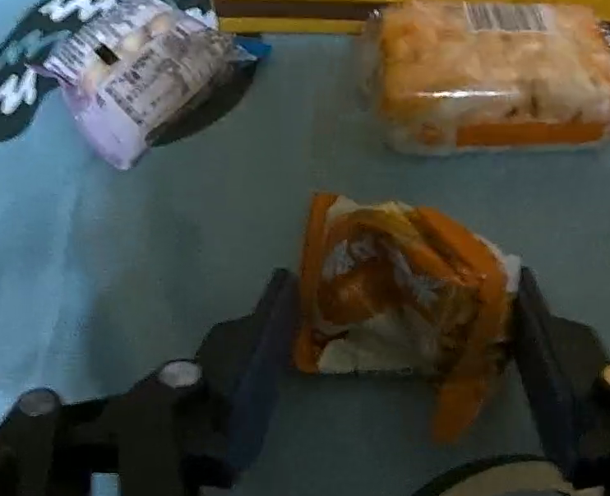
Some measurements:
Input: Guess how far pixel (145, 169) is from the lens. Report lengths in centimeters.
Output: About 15.8 centimeters.
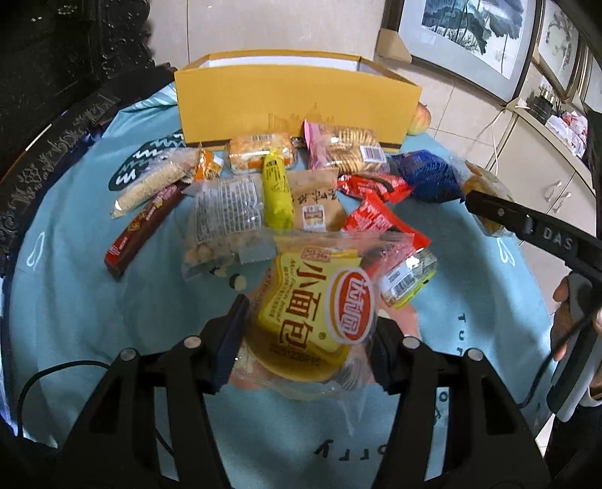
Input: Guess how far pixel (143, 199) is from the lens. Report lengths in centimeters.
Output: About 20.5 centimeters.
